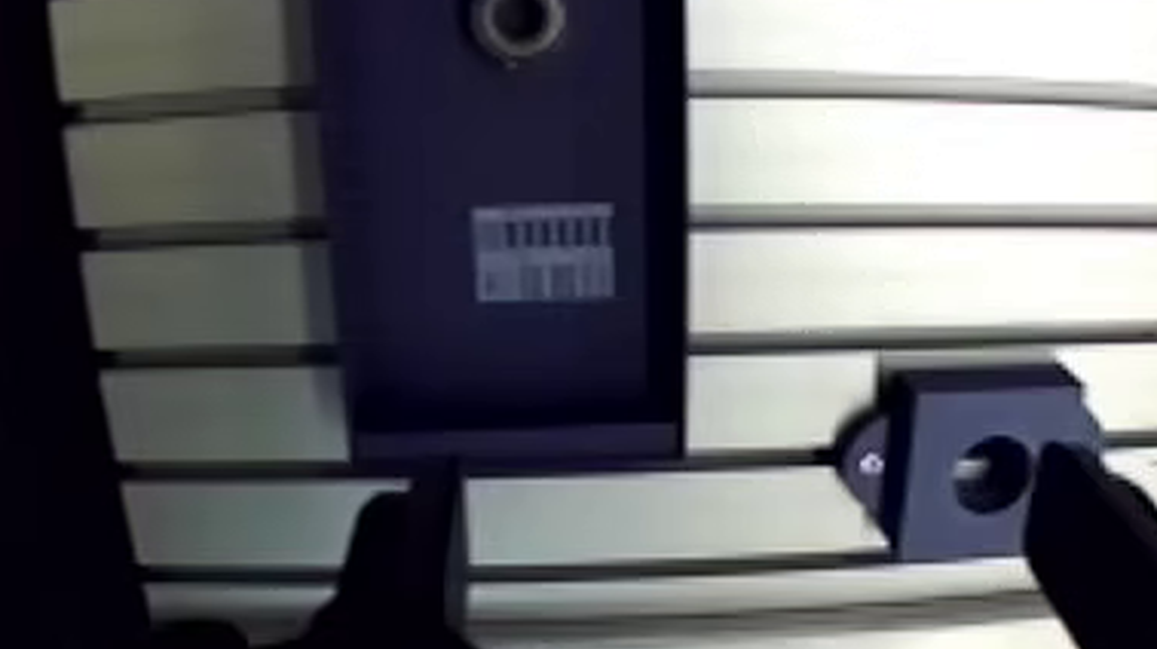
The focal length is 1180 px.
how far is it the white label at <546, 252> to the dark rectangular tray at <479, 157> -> About 4.3 centimeters.
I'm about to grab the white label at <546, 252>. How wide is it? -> About 3.6 centimeters.
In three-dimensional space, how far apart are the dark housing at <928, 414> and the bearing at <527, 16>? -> About 21.2 centimeters.
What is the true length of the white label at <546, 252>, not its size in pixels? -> About 5.1 centimeters.
